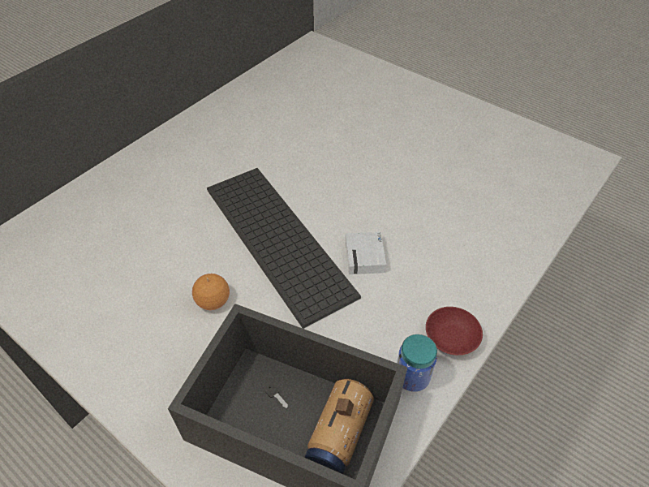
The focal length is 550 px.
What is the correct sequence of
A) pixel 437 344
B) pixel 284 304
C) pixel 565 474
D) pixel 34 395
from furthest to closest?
1. pixel 34 395
2. pixel 565 474
3. pixel 284 304
4. pixel 437 344

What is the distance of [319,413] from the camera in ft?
3.01

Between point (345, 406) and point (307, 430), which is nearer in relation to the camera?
point (345, 406)

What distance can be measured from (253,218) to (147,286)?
0.855 feet

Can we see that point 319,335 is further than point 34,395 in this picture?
No

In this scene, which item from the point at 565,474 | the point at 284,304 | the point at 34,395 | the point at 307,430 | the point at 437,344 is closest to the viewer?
the point at 307,430

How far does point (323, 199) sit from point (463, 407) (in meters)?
0.94

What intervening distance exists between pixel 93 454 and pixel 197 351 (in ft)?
3.13

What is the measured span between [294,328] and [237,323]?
0.337 ft

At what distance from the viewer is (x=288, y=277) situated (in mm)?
1085

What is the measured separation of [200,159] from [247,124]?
171 millimetres

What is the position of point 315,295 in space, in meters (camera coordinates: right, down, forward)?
(-0.016, 0.100, 1.057)

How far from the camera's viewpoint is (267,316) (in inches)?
35.60

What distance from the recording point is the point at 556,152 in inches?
53.46

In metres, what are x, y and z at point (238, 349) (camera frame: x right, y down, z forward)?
(-0.150, 0.184, 0.963)

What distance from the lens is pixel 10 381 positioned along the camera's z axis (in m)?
1.85

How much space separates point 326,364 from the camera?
0.92 metres

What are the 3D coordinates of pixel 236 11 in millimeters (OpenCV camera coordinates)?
(-231, -607, 1451)

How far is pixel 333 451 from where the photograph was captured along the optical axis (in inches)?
32.04

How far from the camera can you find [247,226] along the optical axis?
1.18 meters

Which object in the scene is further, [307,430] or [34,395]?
[34,395]

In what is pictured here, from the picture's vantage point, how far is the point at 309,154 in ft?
4.44

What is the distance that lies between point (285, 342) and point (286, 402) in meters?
0.10
